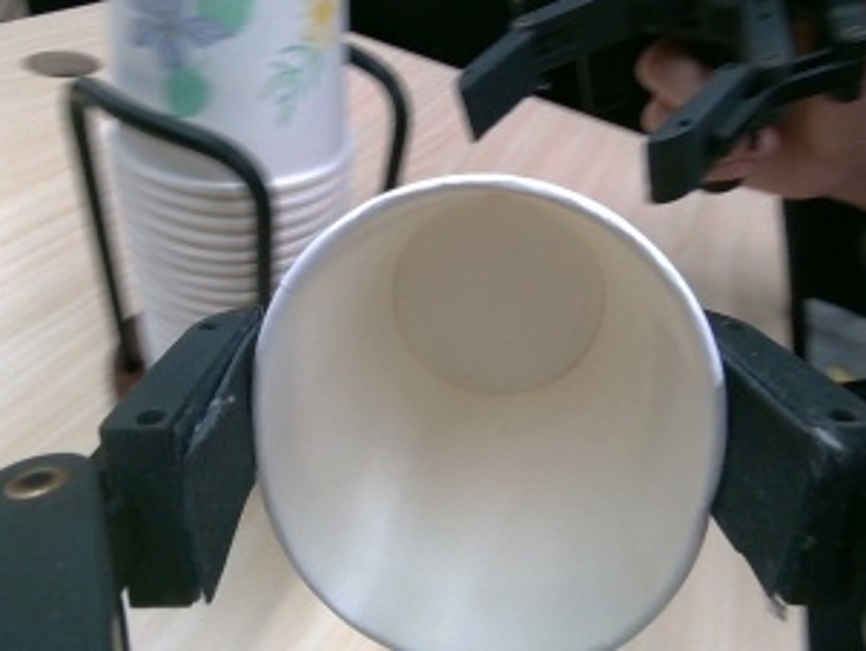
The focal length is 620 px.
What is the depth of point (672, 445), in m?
0.088
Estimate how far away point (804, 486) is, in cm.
6.6
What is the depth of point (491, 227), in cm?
11.2
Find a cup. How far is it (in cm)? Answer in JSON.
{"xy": [491, 391], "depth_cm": 13.6}
